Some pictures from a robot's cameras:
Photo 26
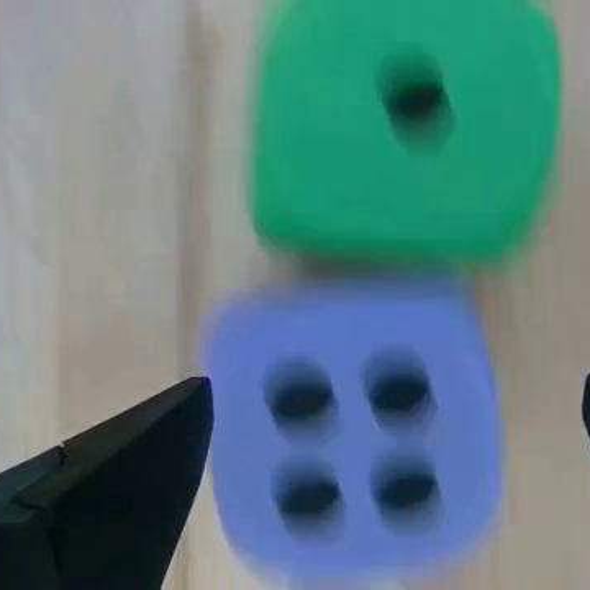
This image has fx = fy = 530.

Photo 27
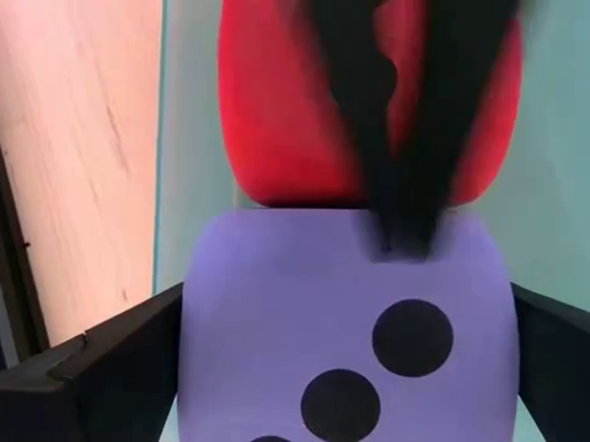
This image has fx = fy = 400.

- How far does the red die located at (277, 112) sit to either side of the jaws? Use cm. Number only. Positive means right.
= -1.5
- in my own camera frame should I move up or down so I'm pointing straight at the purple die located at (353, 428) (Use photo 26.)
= down
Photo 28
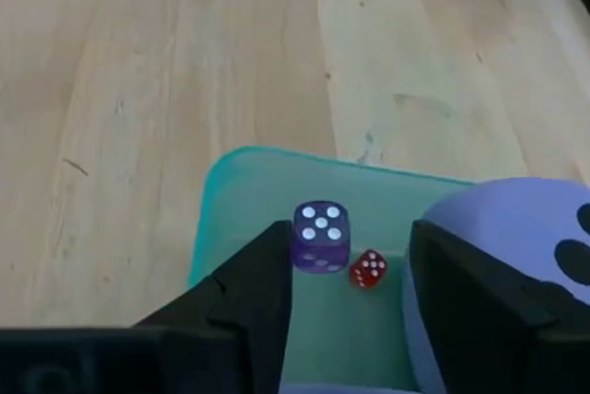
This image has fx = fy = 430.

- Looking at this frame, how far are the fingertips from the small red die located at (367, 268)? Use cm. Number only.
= 9.4
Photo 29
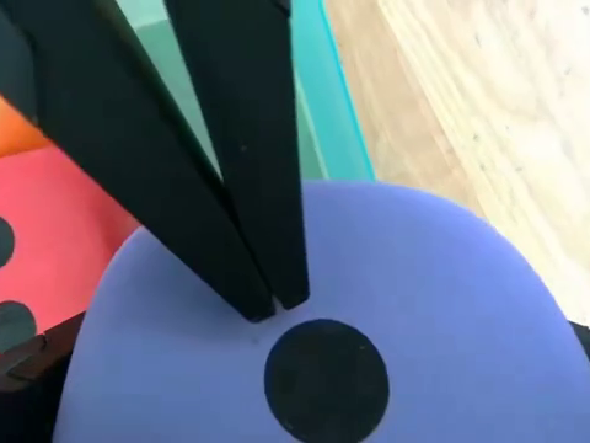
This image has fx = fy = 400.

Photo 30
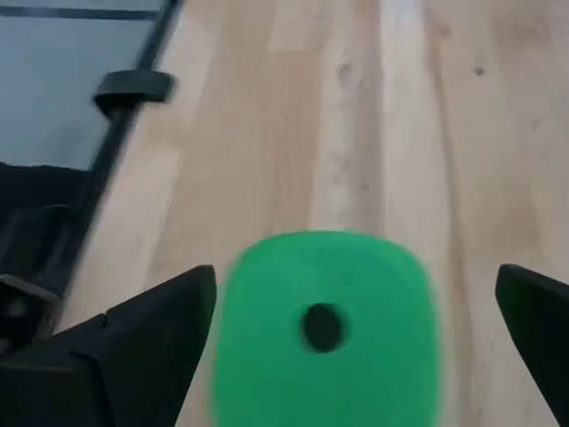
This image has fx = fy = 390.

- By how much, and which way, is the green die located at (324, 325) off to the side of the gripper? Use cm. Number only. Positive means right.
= -0.9
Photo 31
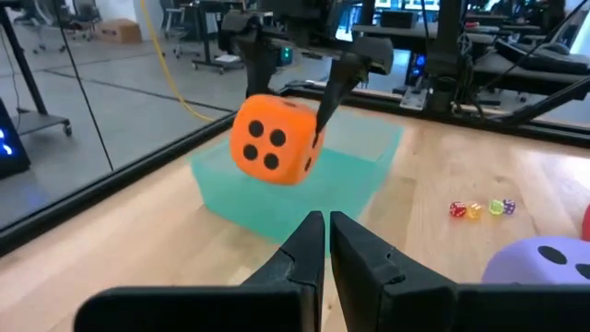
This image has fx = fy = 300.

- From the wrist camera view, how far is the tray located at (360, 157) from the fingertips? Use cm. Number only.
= 40.4
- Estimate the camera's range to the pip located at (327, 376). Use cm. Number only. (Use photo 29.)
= 6.4
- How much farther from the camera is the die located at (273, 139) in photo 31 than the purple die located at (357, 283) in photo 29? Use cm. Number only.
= 22.9
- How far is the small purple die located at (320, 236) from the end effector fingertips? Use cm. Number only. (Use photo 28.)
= 1.2
